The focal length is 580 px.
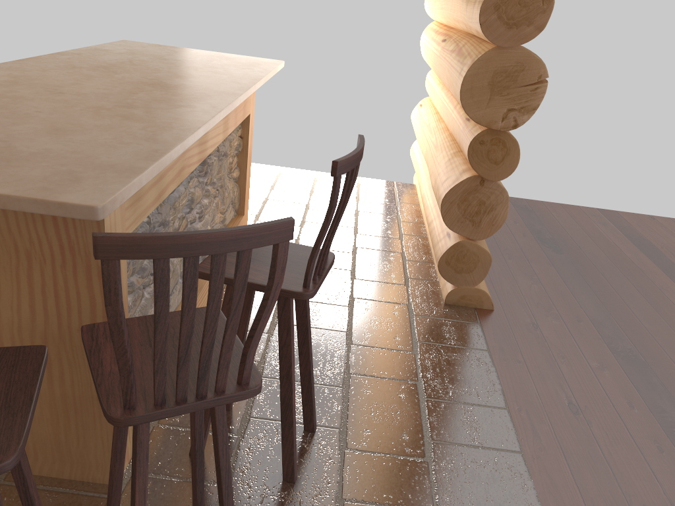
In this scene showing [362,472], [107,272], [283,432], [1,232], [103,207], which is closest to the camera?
[107,272]

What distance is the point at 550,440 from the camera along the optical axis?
2714mm

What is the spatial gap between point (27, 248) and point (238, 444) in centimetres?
118

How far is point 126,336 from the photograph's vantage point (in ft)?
3.97

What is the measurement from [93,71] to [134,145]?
1.38 metres

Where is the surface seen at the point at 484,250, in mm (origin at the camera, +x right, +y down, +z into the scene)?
(917, -14, 3655)

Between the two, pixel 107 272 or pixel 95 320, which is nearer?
pixel 107 272

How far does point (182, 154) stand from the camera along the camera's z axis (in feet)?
8.12

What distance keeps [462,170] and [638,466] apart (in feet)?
6.13

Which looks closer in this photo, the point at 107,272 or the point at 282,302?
the point at 107,272

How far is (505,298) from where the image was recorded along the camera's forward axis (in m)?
4.01

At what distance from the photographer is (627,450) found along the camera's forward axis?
2.72 meters

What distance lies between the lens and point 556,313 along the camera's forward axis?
388 centimetres

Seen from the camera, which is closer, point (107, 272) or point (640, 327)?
point (107, 272)

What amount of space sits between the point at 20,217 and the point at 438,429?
193cm

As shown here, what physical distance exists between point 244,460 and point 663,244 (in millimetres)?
4631

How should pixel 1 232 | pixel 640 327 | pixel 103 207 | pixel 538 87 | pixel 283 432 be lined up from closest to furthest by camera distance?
1. pixel 103 207
2. pixel 1 232
3. pixel 283 432
4. pixel 538 87
5. pixel 640 327

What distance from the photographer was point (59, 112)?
211cm

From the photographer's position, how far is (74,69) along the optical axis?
2.94m

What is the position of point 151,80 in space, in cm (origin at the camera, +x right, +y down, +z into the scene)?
(-93, -86, 291)

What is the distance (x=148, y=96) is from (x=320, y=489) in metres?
1.80

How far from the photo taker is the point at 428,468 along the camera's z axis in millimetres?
2459

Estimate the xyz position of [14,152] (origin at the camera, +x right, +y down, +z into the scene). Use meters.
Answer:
(-0.91, -0.28, 1.64)
